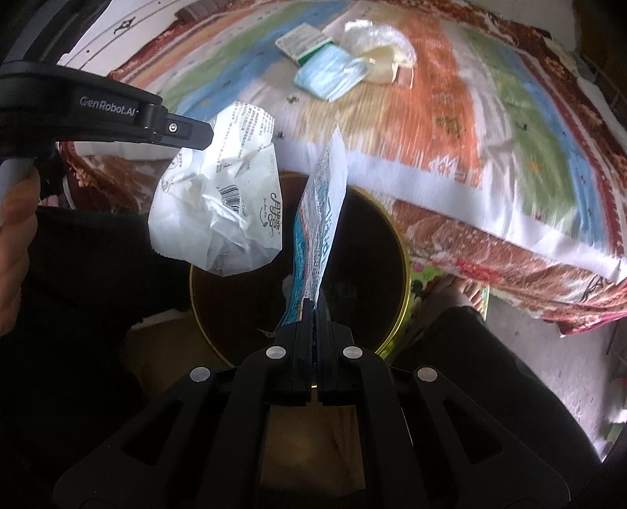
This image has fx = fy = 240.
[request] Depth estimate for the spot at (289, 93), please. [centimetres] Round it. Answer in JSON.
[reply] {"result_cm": 27}
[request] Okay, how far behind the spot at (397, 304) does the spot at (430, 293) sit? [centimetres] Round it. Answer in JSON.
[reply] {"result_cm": 23}
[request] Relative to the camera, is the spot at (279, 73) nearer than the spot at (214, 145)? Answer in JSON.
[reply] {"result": false}
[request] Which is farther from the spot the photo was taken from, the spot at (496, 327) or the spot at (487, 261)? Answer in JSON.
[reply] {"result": "spot at (496, 327)"}
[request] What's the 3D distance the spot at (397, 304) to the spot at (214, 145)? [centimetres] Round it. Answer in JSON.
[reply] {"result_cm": 22}
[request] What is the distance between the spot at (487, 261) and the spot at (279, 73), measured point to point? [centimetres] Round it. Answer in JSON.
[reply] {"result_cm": 41}
